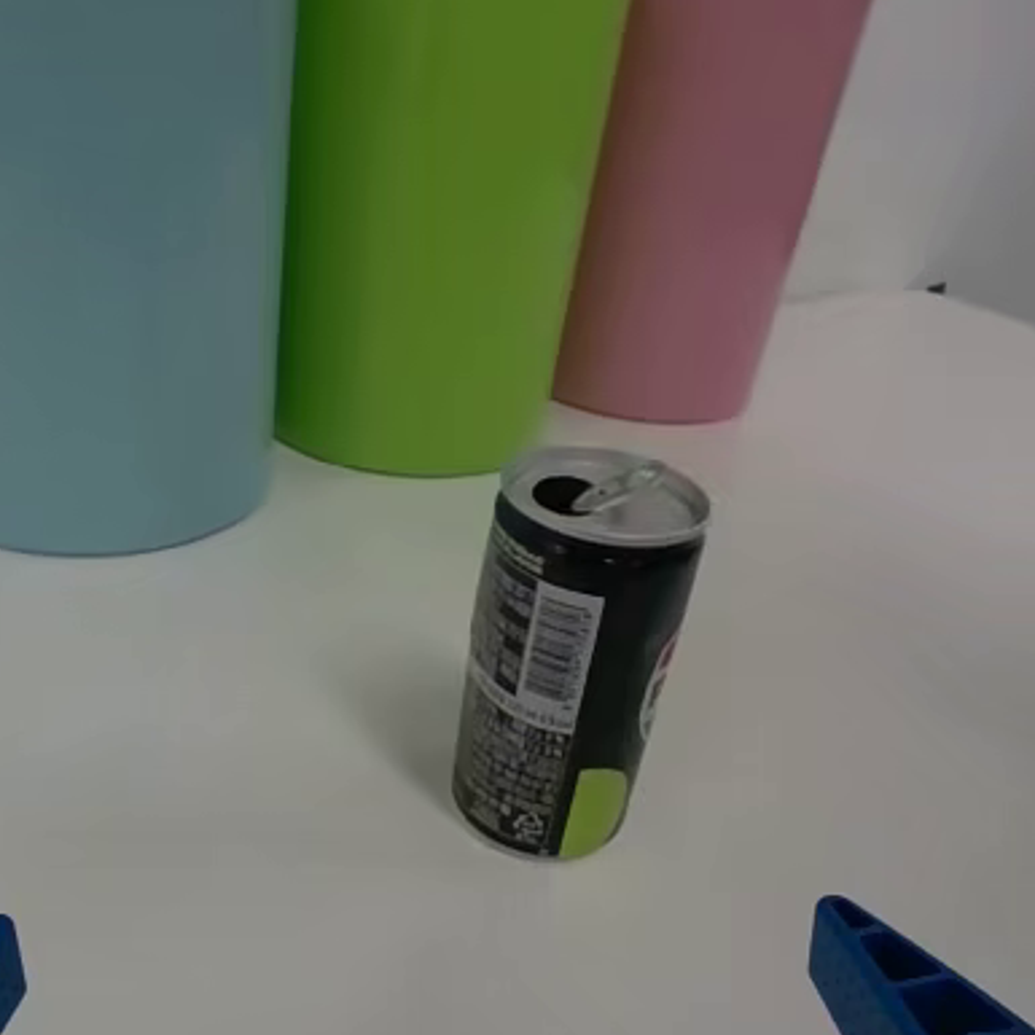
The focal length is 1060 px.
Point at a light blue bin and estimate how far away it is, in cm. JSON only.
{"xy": [68, 154], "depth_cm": 32.8}
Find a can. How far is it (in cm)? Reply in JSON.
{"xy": [584, 590], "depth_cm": 24.8}
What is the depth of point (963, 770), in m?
0.35
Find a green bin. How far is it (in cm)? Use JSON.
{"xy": [444, 125], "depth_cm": 41.3}
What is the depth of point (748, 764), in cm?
34.1
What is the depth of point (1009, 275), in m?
1.02
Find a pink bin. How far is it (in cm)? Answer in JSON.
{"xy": [724, 106], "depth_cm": 49.8}
